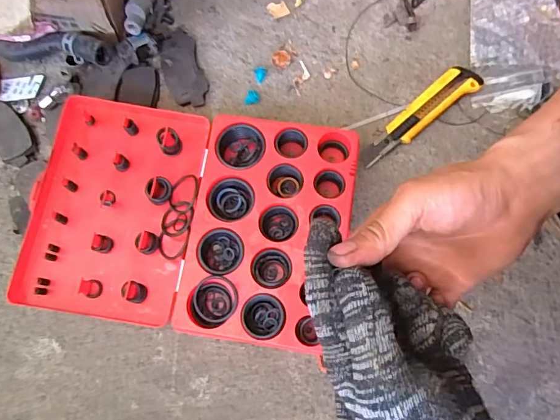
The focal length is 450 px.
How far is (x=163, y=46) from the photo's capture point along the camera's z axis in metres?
0.549

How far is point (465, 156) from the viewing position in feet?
1.688

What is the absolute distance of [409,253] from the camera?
31.6 cm

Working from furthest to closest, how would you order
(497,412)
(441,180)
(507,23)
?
(507,23), (497,412), (441,180)

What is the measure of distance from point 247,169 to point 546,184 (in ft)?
0.915

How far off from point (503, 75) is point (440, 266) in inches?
12.43

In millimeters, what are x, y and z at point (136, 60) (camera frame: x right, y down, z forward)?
(-173, -180, 535)

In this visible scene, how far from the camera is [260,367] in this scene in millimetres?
458

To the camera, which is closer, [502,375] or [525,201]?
[525,201]

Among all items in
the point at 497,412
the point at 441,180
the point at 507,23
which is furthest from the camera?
the point at 507,23

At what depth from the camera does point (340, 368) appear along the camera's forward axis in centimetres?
25.9

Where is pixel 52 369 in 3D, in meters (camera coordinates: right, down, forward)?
(-0.241, 0.169, 0.473)

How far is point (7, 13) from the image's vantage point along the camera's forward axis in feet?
1.211

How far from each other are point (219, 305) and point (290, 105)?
24.7 centimetres

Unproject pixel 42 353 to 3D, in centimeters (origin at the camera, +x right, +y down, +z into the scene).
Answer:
(-25.3, 15.3, 47.5)

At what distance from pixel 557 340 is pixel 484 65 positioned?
309 millimetres

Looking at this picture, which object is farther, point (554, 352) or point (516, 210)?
point (554, 352)

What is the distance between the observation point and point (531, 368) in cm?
44.2

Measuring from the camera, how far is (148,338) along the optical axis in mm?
470

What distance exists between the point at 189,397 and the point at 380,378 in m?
0.291

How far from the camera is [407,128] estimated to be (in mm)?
503

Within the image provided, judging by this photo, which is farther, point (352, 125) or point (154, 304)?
point (352, 125)

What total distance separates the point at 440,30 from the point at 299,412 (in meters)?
0.477
